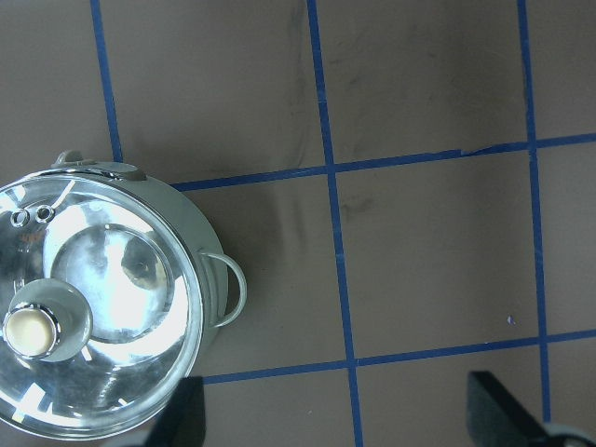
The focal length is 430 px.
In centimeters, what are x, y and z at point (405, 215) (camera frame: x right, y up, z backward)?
(12.1, 0.6, -50.9)

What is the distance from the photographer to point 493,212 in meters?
0.51

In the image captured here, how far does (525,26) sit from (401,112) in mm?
170

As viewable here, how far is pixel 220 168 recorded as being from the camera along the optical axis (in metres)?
0.50

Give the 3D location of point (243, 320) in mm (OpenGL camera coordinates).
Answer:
(-73, -121, -521)

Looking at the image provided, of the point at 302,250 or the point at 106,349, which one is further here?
the point at 302,250

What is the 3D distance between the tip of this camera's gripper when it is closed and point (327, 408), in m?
0.41

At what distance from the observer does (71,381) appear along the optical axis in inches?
16.04

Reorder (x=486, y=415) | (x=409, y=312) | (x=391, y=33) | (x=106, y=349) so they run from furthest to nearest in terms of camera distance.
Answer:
(x=409, y=312), (x=391, y=33), (x=106, y=349), (x=486, y=415)

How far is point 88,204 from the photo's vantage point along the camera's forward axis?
0.40 m

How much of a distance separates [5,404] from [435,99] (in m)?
0.54

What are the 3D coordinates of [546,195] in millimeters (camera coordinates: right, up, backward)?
(287, 30, -508)

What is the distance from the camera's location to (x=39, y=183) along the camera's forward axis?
37.4 cm

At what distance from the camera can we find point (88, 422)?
40.1cm

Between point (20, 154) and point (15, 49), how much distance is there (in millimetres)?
117

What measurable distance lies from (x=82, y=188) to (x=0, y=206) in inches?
2.81

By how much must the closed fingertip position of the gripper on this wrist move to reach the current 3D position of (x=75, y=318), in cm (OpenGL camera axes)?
(-19.2, -1.8, -18.3)

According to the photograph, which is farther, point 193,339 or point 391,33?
point 391,33

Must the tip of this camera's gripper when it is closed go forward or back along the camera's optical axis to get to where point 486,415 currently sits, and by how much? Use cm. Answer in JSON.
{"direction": "back", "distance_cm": 3.0}

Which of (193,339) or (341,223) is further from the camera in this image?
(341,223)

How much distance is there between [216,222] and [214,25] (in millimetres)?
223

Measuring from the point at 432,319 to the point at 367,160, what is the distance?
20.9 cm

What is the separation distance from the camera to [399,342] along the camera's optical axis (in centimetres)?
52.6

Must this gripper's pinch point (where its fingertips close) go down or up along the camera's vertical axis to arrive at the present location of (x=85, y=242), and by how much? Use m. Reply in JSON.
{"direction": "up", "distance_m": 0.039}

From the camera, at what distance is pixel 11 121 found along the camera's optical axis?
1.614ft

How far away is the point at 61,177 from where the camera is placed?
37.3 centimetres

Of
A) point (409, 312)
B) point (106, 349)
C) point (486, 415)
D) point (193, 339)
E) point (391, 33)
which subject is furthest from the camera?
point (409, 312)
